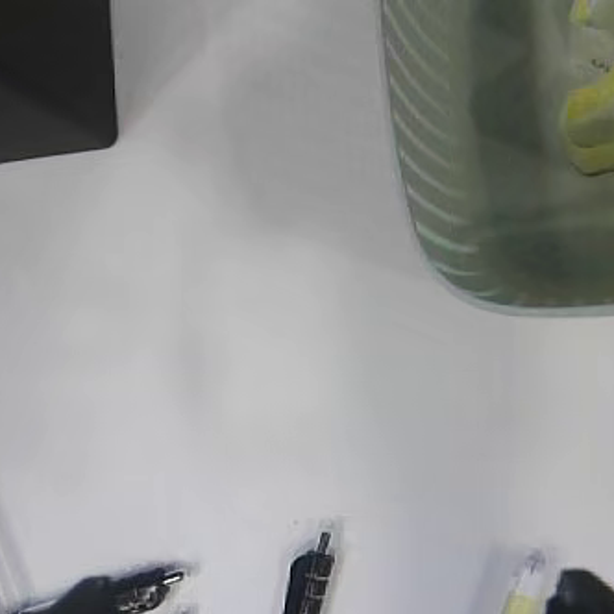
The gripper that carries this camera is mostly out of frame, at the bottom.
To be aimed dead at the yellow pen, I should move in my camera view down.
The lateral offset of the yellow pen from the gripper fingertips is 8 centimeters to the right.
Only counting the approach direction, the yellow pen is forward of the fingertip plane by 17 centimeters.
